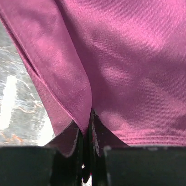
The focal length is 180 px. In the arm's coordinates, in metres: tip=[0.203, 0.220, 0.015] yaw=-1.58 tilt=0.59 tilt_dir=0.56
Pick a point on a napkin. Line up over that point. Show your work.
Napkin: at (136, 47)
Where the gripper would land: (90, 109)
Offset right in the picture ≈ 0.035 m
Offset up in the picture ≈ 0.055 m
Picture right, in the arm's axes = (cos(yaw), sin(yaw)) = (cos(-1.58), sin(-1.58)) = (-0.009, -1.000)
Picture up, in the arm's axes = (-sin(yaw), cos(yaw)) = (1.000, -0.009)
Move = offset right · picture right + offset up · picture up = 0.035 · (-0.009, -1.000) + 0.055 · (1.000, -0.009) = (0.055, -0.035) m
Target = tip + move = (0.203, 0.220) + (0.055, -0.035) = (0.258, 0.185) m
Length of the move = √(0.055² + (-0.035)²) = 0.065 m
Lined up before the move (within 0.02 m)? 0.065 ≥ 0.02, so no
